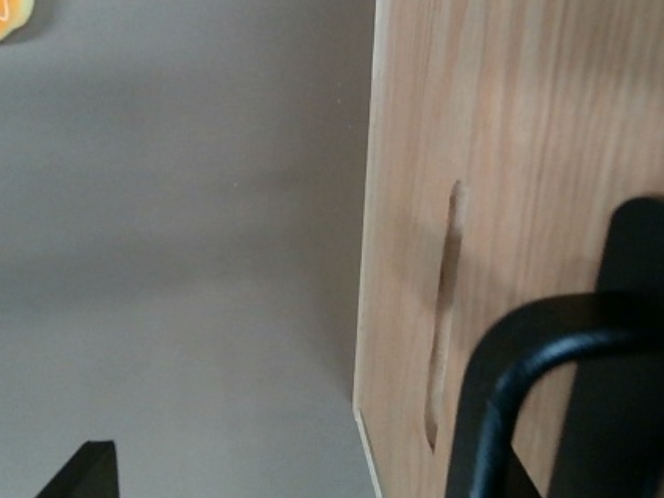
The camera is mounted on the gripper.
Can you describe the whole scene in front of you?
A light wooden panel with visible grain and a long, narrow slot fills much of the right side, with a black bar handle in front of it at the lower right. The left side is a plain grey surface, with a small part of a yellow-orange object at the top left corner. A dark, angular tip pokes in at the bottom left.

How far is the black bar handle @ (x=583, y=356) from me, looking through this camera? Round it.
Approximately 12 cm.

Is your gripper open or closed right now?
It looks open, though only a dark tip at the bottom left is clearly visible.

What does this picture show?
It shows a close view of a light wooden panel with a narrow slot and a black handle, next to a plain grey surface.

